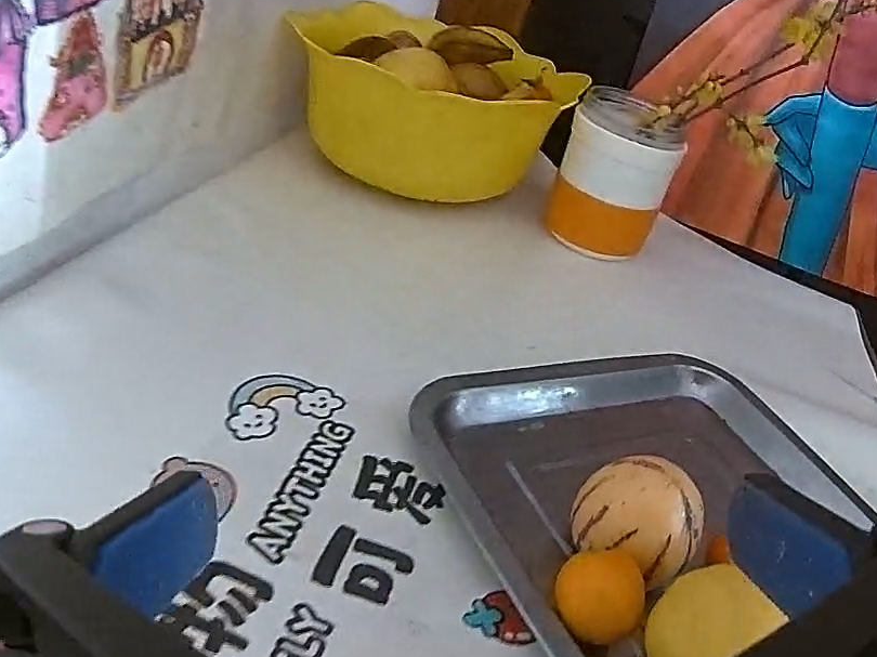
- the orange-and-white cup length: 11.4 centimeters.
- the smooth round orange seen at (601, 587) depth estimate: 26.1 centimeters.
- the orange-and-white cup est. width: 7.4 centimeters.
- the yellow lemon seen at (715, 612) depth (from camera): 23.6 centimeters.
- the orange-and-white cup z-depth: 52.9 centimeters.
